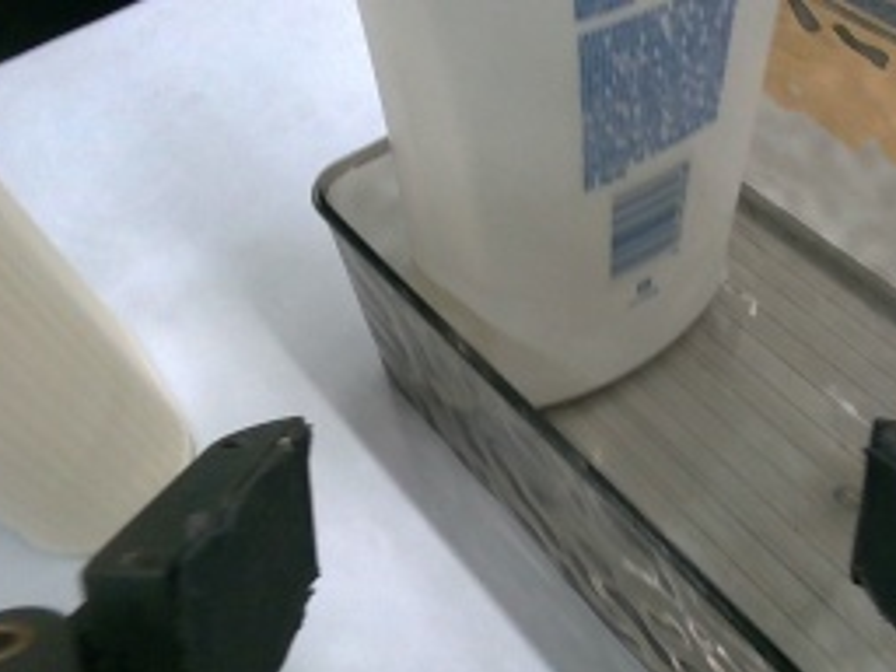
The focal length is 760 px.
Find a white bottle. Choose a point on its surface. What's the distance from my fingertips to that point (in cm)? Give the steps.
Where the fingertips would meet: at (580, 463), depth ~ 11.2 cm
White bottle: at (568, 173), depth ~ 16.1 cm
Ahead = object depth - fingertip depth = 16.1 - 11.2 = 4.9 cm
Right of the fingertips ~ 0.1 cm
Down from the fingertips ~ -5.9 cm
Straight-line distance = sqrt(ahead**2 + right**2 + down**2) = sqrt(4.9**2 + 0.1**2 + (-5.9)**2) = 7.7 cm
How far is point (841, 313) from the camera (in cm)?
24.9
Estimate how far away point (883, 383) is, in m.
0.234
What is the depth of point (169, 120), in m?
0.321
